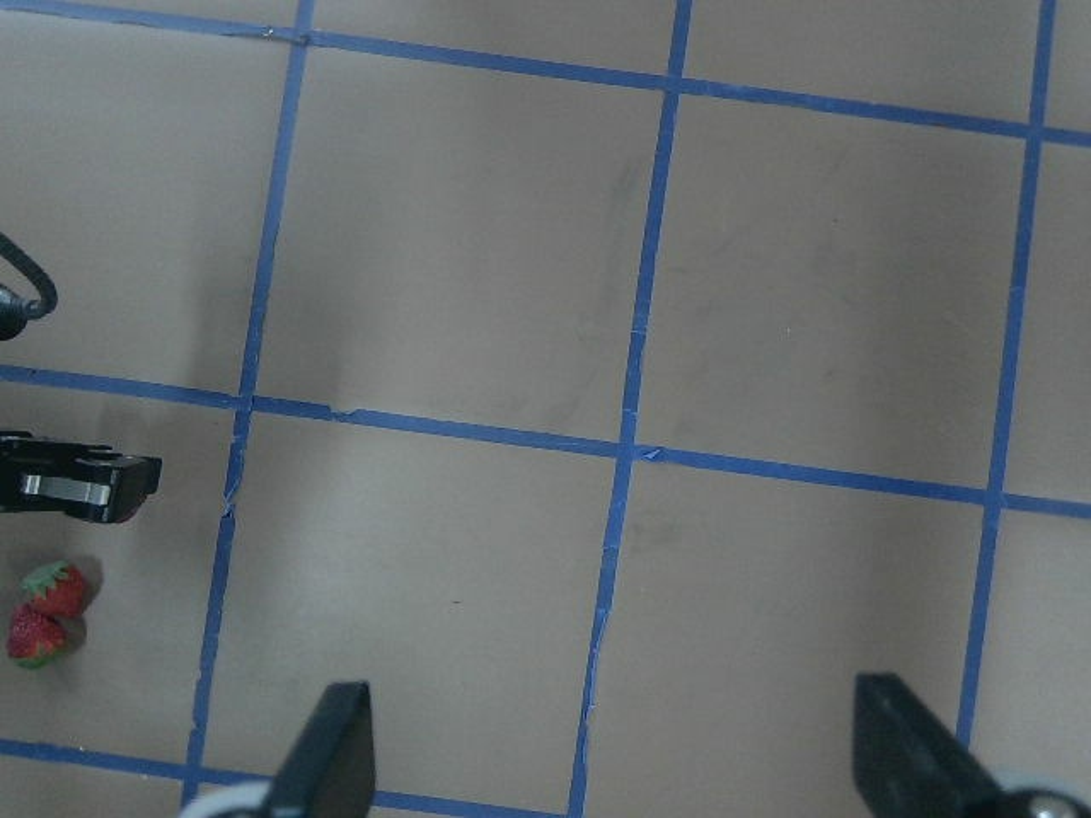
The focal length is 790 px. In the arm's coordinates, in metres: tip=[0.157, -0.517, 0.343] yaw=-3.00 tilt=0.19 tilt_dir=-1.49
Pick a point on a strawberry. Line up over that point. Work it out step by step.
Strawberry: at (36, 638)
Where the gripper would land: (569, 548)
Offset right in the picture ≈ -0.319 m
Offset up in the picture ≈ -0.043 m
Picture right, in the arm's axes = (cos(yaw), sin(yaw)) = (cos(-3.00), sin(-3.00)) = (-0.990, -0.141)
Picture up, in the arm's axes = (-sin(yaw), cos(yaw)) = (0.141, -0.990)
Move = offset right × picture right + offset up × picture up = -0.319 × (-0.990, -0.141) + (-0.043) × (0.141, -0.990) = (0.310, 0.088) m
Target = tip + move = (0.157, -0.517) + (0.310, 0.088) = (0.467, -0.429) m
Distance to move = √(0.310² + 0.088²) = 0.322 m
Lined up already (within 0.02 m)? 0.322 ≥ 0.02, so no
